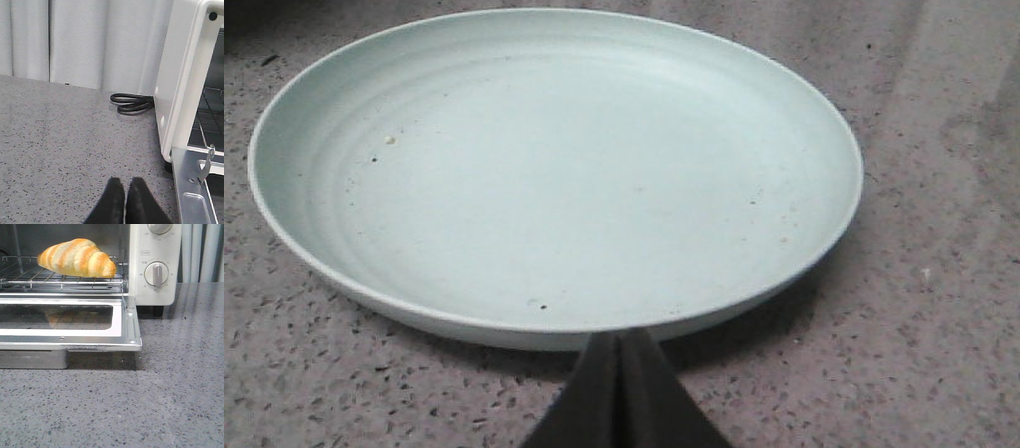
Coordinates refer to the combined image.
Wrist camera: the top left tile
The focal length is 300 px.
Sideways, where's the oven at pixel <178, 90> compared to the fingertips? Write numbers in words. -> Right by six centimetres.
How far in front of the tool tip does the oven at pixel <178, 90> sit along the approach axis, ignoring sideways offset? Write numbers in words. -> Twenty-one centimetres.
